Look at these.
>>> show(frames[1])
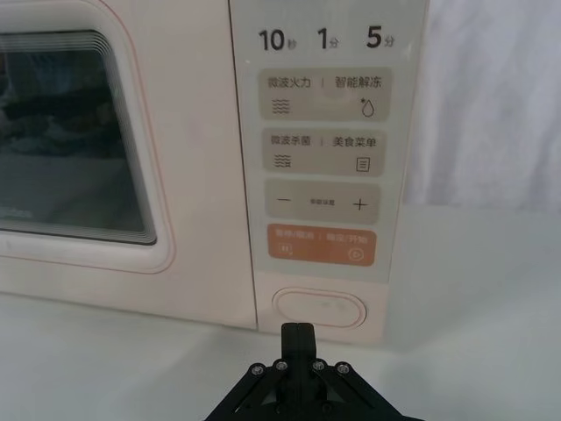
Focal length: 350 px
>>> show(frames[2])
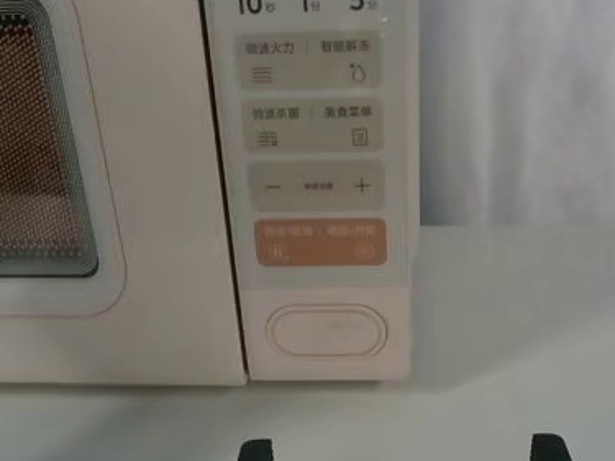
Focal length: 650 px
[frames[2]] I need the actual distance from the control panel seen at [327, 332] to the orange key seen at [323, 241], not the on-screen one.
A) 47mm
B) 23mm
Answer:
A
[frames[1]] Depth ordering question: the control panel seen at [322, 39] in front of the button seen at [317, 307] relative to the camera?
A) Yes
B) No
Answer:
A
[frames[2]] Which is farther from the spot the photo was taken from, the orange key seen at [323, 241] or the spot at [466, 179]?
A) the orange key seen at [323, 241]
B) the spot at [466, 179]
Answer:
B
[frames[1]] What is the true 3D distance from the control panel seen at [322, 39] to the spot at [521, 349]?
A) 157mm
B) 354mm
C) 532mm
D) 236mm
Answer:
D
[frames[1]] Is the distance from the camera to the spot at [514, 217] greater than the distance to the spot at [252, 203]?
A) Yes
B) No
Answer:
A
